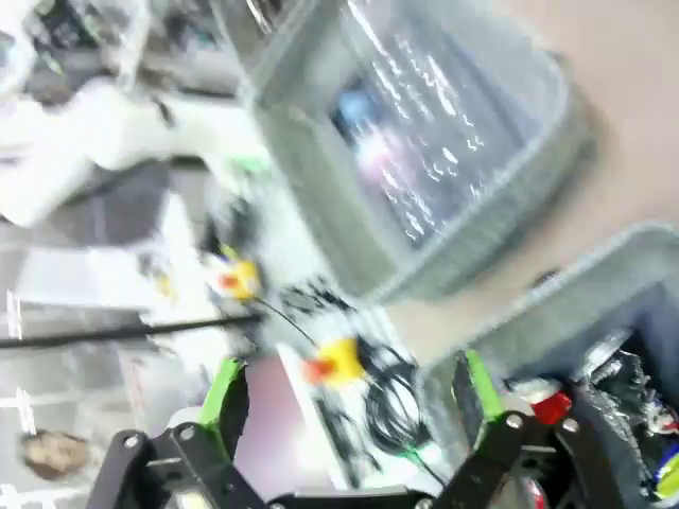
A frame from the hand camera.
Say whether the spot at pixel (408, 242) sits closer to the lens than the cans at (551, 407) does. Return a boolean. false
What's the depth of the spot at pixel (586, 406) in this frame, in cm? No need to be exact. about 24 cm
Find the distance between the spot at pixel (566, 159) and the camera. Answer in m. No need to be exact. about 0.21 m
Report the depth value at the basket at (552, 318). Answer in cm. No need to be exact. about 26 cm
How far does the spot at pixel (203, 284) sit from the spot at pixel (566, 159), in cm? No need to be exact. about 91 cm
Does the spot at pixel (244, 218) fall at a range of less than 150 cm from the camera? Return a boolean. true
